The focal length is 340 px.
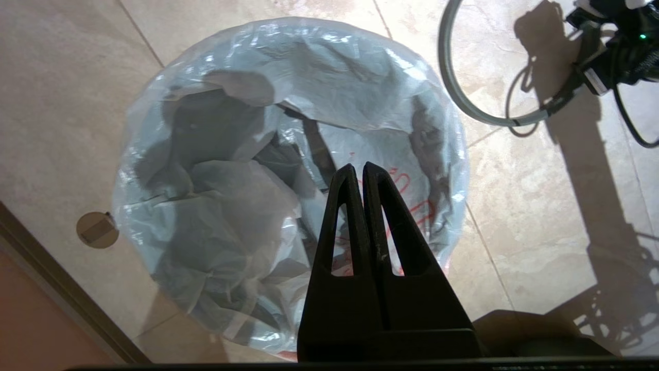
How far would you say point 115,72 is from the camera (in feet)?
1.496

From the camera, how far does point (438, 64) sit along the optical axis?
50.1 centimetres

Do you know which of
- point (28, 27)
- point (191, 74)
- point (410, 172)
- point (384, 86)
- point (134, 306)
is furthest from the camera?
point (134, 306)

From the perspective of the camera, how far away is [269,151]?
39.2 centimetres

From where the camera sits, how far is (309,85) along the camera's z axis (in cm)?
25.5

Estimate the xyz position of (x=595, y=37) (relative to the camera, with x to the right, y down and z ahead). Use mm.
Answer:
(409, -237, 509)

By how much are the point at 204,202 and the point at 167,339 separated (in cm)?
42.1

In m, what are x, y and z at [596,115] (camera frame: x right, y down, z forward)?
(0.447, -0.127, 0.553)

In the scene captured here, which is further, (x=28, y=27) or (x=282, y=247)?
(x=28, y=27)

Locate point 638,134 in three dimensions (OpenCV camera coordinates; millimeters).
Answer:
(531, -98, 569)

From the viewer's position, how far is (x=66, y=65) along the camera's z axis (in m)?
0.447

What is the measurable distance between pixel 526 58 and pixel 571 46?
7.7cm

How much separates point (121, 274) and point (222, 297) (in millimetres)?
356

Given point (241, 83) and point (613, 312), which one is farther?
point (613, 312)

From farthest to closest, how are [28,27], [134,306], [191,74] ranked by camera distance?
[134,306]
[28,27]
[191,74]

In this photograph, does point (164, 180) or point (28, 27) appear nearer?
point (164, 180)

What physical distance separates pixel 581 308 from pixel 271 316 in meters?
0.674

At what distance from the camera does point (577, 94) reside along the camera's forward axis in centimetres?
53.8

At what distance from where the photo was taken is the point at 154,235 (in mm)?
258

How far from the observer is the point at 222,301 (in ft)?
0.918

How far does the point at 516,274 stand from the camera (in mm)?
616

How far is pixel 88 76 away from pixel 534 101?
664 millimetres

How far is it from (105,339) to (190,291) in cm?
38.9
